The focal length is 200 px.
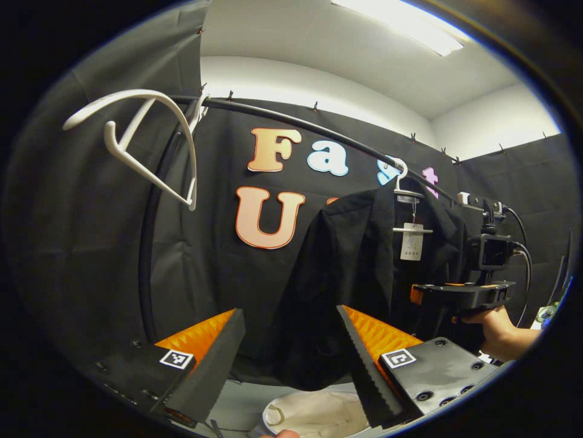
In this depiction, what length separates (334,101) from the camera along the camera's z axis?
1520 mm

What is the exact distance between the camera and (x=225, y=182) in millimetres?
928

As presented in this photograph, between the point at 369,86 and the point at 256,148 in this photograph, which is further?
the point at 369,86

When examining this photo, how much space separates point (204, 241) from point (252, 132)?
717 millimetres

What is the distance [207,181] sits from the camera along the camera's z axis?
0.90 metres

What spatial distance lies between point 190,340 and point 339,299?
12.47 inches

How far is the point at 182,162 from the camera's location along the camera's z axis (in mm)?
806

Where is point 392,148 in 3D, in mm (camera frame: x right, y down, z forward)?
(697, -554, 1138)

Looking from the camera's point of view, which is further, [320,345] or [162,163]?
[320,345]

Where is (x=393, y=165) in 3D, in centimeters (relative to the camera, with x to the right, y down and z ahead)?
(25.4, -15.2, 41.9)

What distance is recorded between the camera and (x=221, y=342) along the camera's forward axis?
8.7cm

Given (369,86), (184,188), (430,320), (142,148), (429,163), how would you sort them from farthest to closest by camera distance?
(369,86) > (429,163) > (184,188) > (142,148) > (430,320)

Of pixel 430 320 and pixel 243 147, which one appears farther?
pixel 243 147

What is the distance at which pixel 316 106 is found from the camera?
1.09 m

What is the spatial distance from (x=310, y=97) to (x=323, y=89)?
0.845 ft

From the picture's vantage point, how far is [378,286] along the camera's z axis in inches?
13.03

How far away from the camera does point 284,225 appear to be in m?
0.92

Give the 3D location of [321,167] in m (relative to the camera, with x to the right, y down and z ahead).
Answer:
(0.162, -0.313, 1.003)

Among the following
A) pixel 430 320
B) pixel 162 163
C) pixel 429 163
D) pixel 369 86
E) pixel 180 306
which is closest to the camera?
pixel 162 163

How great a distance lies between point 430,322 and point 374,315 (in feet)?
0.51

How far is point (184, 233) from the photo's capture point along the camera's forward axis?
2.631 ft

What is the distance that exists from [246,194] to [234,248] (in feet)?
0.99

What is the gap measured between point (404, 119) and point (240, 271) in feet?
8.24
